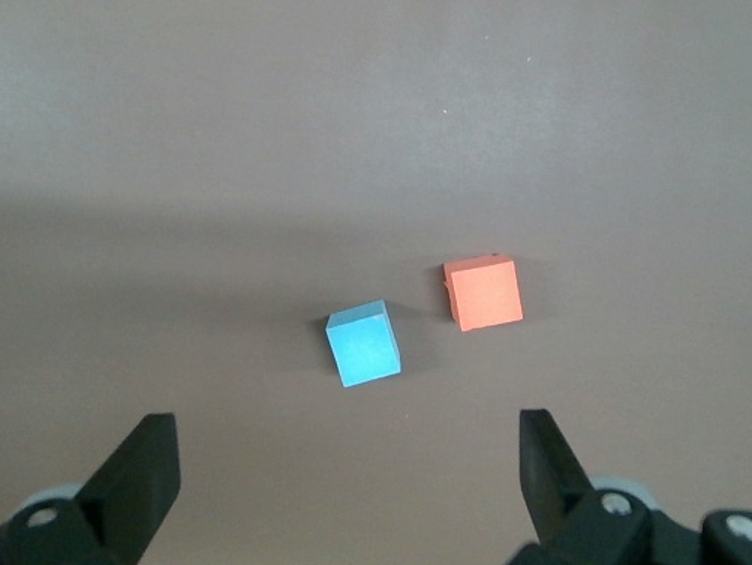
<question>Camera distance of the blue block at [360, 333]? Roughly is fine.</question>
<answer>~56 cm</answer>
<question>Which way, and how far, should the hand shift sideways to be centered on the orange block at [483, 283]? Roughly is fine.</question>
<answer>right: 11 cm</answer>
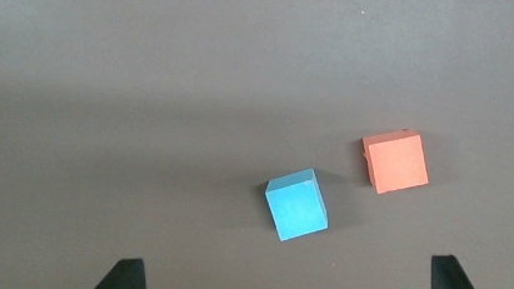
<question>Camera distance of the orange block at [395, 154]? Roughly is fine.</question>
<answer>~56 cm</answer>
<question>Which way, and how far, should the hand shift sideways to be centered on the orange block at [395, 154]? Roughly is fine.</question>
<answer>right: 10 cm</answer>
